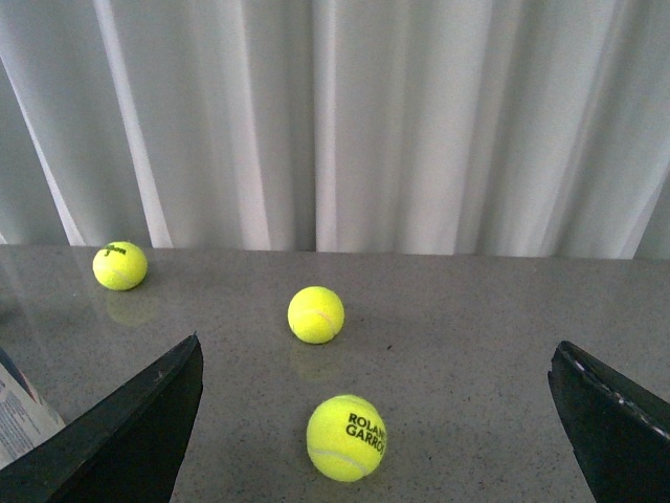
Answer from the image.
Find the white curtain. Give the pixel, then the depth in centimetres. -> <345, 115>, 58.2 cm
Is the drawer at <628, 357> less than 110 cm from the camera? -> Not in the image.
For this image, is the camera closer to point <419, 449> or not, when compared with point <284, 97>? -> Yes.
